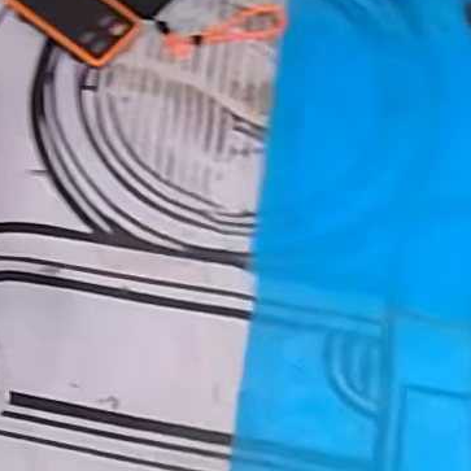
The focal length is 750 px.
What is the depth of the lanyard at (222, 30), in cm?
72.1
